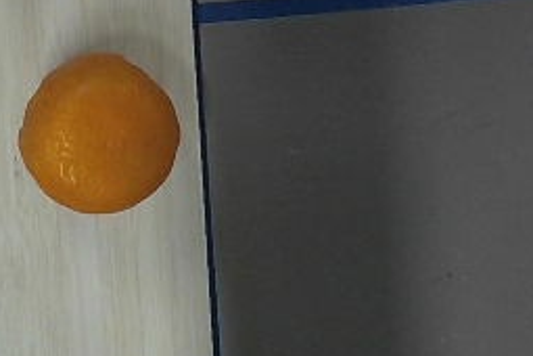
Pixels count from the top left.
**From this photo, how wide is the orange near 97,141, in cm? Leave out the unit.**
6.9

